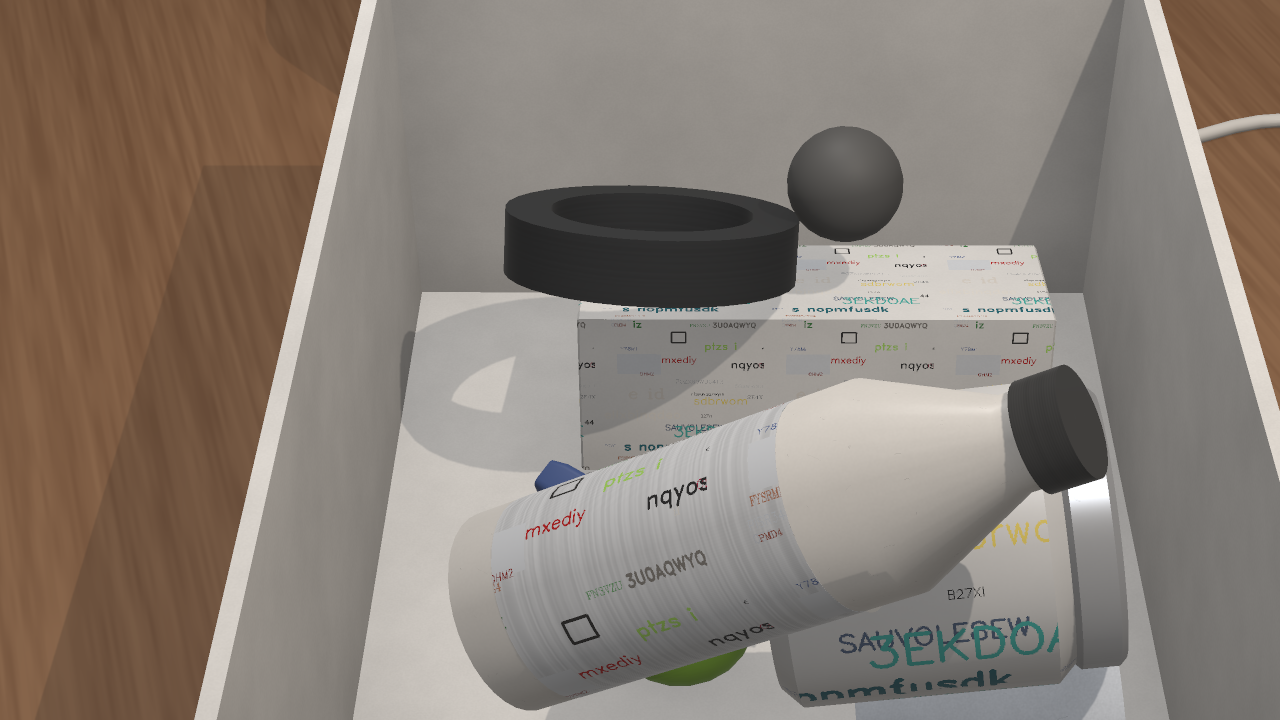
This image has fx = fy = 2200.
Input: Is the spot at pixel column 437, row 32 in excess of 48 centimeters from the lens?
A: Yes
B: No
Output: A
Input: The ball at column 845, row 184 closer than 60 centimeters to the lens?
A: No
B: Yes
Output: A
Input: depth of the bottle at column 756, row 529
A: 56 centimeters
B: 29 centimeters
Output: A
